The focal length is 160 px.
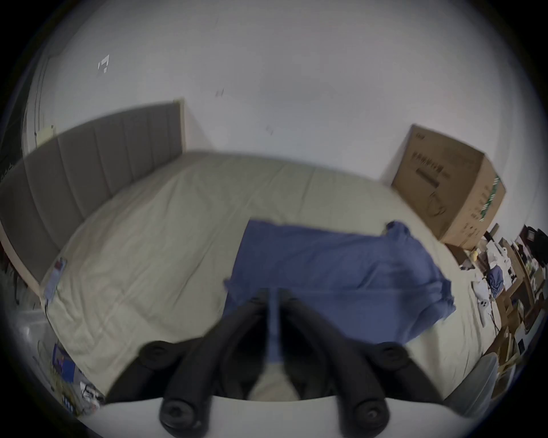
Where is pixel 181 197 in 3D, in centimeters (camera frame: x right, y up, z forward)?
(-31.6, 7.5, 49.4)

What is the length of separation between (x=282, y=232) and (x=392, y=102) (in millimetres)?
1075

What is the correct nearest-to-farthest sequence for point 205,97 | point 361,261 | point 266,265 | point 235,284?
1. point 235,284
2. point 266,265
3. point 361,261
4. point 205,97

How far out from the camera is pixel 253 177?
67.4 centimetres

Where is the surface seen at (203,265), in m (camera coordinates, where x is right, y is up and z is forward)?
(-0.150, -0.095, 0.312)

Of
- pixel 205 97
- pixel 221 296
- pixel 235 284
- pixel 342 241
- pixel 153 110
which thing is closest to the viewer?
pixel 221 296

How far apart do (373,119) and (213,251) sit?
109.8 cm

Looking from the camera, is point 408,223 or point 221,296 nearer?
point 221,296

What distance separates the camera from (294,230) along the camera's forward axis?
436mm

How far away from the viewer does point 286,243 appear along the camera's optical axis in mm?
394

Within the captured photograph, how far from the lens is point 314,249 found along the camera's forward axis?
39.0cm

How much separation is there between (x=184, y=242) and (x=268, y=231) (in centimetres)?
21.4

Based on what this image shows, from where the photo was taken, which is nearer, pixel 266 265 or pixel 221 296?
pixel 221 296

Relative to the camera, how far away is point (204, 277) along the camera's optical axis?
0.950 ft

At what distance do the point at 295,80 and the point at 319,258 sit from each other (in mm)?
931

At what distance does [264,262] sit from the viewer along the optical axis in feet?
1.117

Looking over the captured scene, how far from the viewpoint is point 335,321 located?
24.7 centimetres

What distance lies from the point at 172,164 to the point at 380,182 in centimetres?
133.3

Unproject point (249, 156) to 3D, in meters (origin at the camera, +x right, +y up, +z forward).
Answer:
(-0.146, 0.376, 0.919)

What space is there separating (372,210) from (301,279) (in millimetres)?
481

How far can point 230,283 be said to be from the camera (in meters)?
0.289

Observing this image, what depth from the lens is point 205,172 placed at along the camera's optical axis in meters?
0.678
